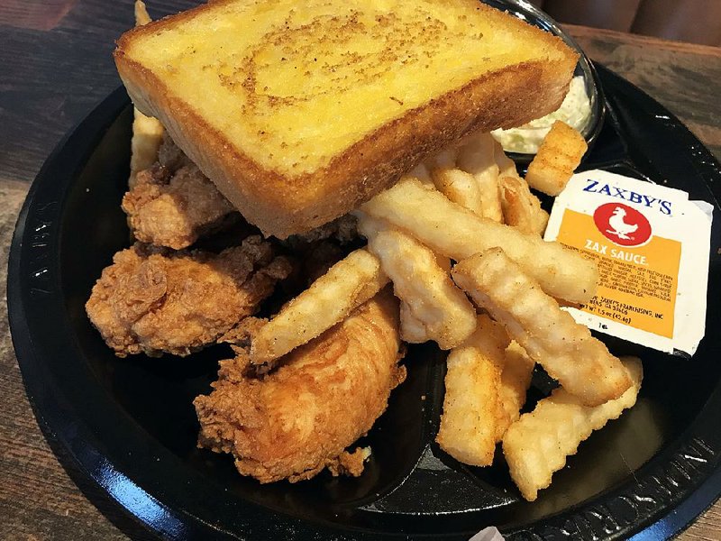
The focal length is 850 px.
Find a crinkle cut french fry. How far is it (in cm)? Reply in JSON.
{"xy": [480, 237], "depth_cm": 25.0}
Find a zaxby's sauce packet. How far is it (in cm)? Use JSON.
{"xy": [638, 257], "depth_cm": 31.5}
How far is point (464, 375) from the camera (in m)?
0.258
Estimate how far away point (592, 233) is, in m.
0.323
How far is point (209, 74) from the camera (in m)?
0.281
